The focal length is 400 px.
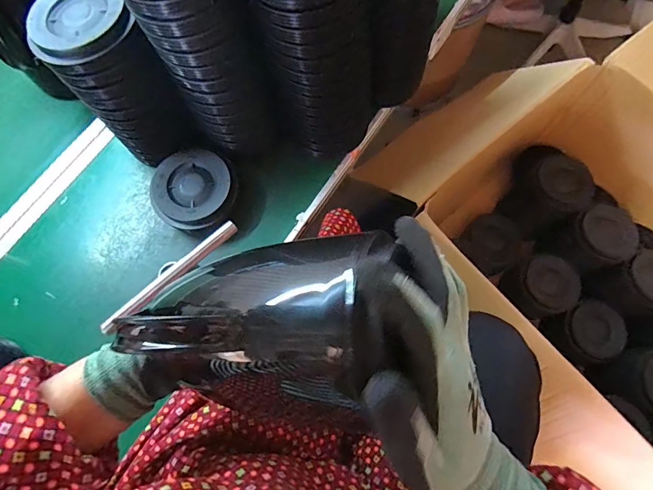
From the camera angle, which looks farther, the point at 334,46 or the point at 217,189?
the point at 217,189

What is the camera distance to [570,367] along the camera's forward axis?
1.841ft

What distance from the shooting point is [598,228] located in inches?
31.98

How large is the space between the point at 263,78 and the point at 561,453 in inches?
26.96

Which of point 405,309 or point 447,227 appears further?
point 447,227

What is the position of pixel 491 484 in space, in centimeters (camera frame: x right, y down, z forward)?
(9.8, 14.2, 23.8)

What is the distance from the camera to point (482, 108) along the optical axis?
2.500 feet

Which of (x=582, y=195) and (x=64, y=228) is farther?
(x=582, y=195)

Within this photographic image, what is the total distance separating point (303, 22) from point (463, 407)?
0.399m

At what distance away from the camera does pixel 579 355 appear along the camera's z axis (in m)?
0.833

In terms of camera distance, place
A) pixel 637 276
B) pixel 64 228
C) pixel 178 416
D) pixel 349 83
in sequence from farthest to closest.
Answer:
1. pixel 637 276
2. pixel 64 228
3. pixel 349 83
4. pixel 178 416

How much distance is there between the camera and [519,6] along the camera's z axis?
1457 millimetres

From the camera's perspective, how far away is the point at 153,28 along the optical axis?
42.4cm

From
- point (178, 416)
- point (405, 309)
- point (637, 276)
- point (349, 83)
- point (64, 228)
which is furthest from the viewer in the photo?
point (637, 276)

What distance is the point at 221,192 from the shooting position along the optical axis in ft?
1.828

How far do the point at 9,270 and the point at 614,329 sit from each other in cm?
107.2

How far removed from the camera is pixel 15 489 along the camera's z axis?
288mm

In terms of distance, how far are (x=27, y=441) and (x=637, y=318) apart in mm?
977

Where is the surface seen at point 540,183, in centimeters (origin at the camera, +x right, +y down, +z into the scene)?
(45.3, -13.1, 84.7)

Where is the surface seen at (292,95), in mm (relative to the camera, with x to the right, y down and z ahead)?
(-43, -192, 515)

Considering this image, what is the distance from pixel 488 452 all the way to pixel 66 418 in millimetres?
301

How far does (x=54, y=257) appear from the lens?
584 mm

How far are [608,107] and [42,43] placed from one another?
2.976 ft
